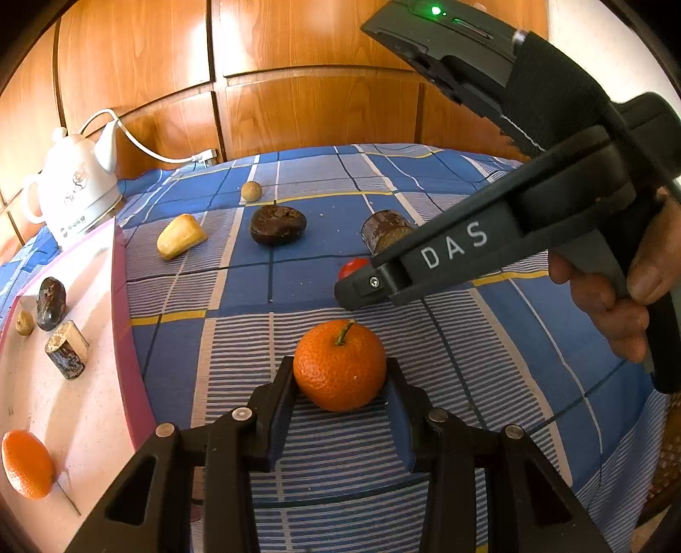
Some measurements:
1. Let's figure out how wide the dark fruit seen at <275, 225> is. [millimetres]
Probably around 45 millimetres.
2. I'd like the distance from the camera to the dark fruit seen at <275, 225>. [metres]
0.191 metres, roughly.
